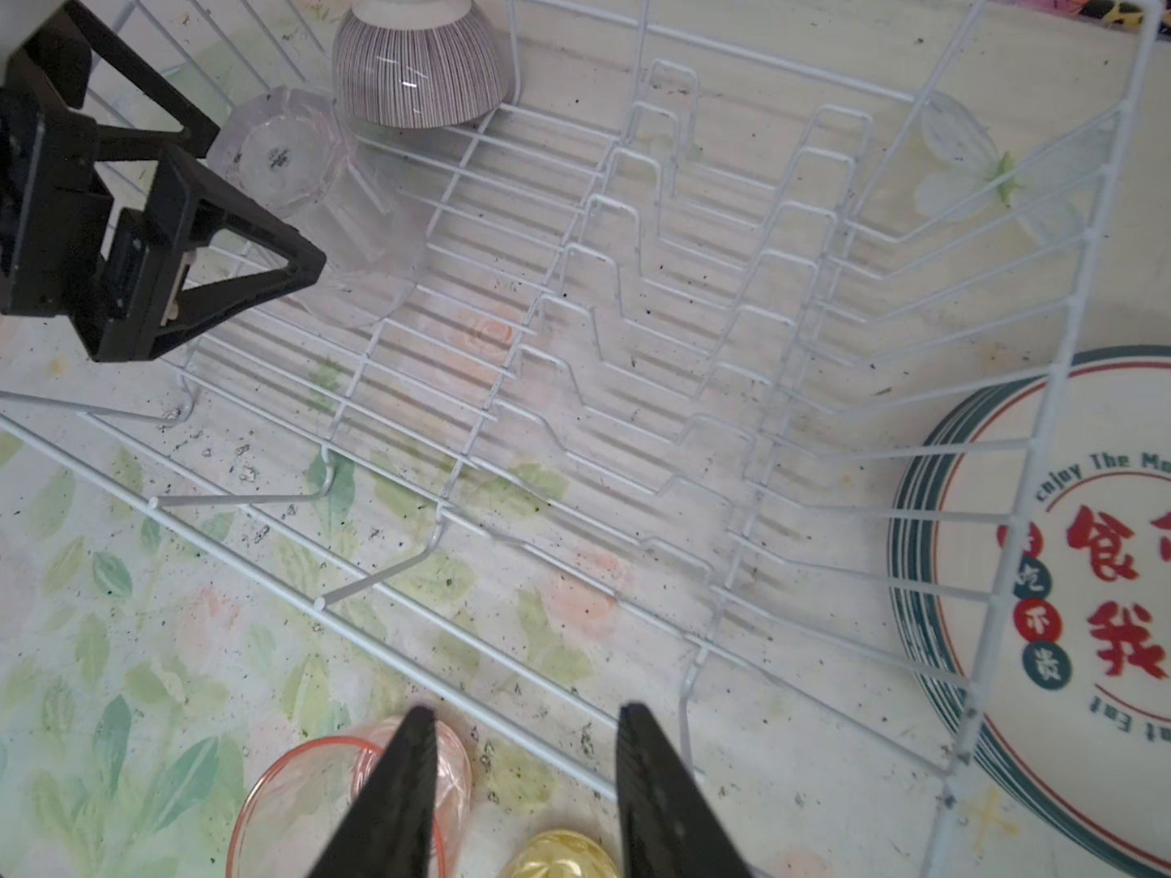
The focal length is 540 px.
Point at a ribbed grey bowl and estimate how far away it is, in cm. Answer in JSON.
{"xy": [413, 79], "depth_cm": 30.8}
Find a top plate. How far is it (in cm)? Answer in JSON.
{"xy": [1153, 707], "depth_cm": 22.0}
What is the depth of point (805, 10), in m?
0.359
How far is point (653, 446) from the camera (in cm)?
30.6
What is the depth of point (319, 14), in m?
0.422
